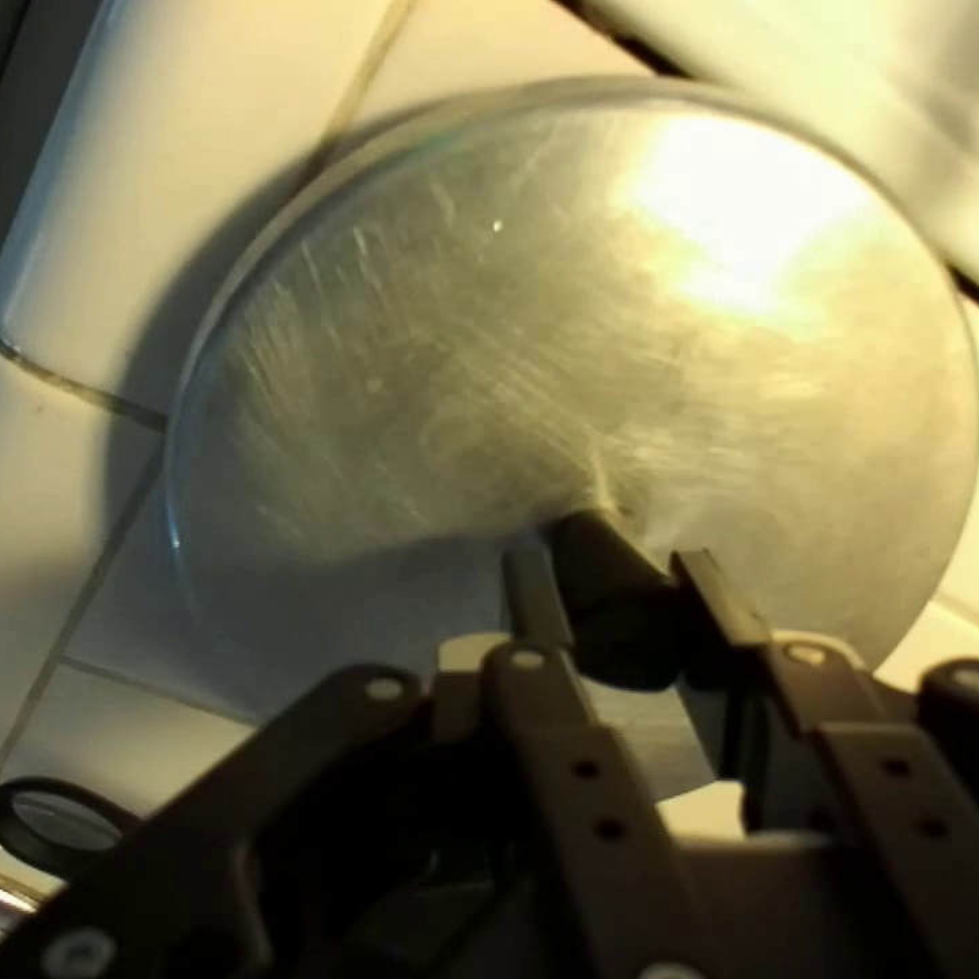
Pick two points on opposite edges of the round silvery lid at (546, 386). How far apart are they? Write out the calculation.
Actual size ≈ 14.0 cm
Edge pixels: (172, 416), (971, 352)
Size in pixels = √((971 − 172)² + (416 − 352)²) = 802 px
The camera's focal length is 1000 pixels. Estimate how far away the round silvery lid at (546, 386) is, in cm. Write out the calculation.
Distance from the camera = focal length × actual size ÷ size in pixels = 1000 × 14.0 ÷ 802 = 17.5 cm
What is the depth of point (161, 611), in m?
0.220
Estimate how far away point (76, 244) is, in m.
0.178
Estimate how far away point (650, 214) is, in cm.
15.7
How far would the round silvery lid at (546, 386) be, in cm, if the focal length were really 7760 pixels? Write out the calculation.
Distance from the camera = focal length × actual size ÷ size in pixels = 7760 × 14.0 ÷ 802 = 135.5 cm
